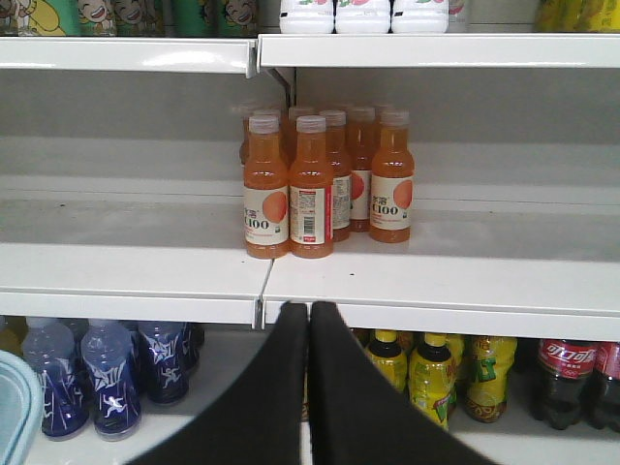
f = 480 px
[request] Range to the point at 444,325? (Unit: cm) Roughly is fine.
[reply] Somewhere near 57 cm.
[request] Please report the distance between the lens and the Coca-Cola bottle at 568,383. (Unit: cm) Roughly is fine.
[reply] It's about 74 cm away.
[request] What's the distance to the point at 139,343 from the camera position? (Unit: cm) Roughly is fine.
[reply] About 78 cm.
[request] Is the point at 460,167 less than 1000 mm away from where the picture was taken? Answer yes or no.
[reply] yes
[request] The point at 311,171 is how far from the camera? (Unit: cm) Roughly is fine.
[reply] 65 cm, roughly.
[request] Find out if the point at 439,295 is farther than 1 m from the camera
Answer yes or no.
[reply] no
